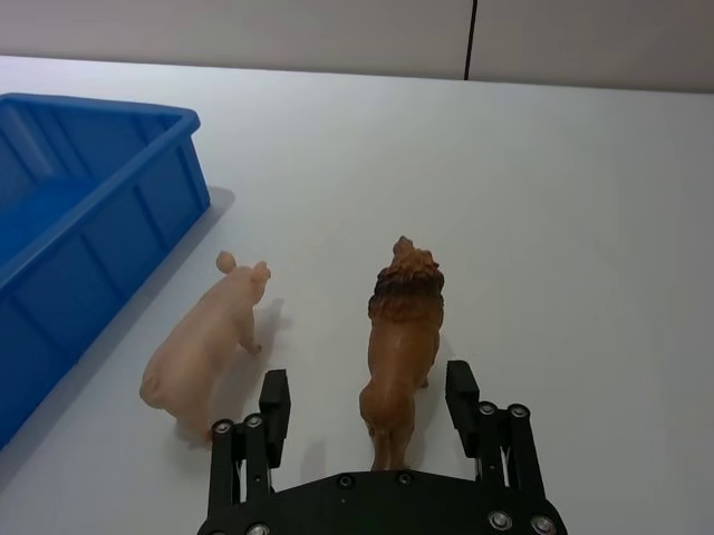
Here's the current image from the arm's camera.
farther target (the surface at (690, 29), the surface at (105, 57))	The surface at (105, 57).
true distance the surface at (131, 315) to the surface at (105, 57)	0.487 meters.
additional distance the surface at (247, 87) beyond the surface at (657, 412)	0.288 meters.
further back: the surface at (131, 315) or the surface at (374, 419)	The surface at (131, 315).
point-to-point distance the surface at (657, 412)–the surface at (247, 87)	0.483 meters.
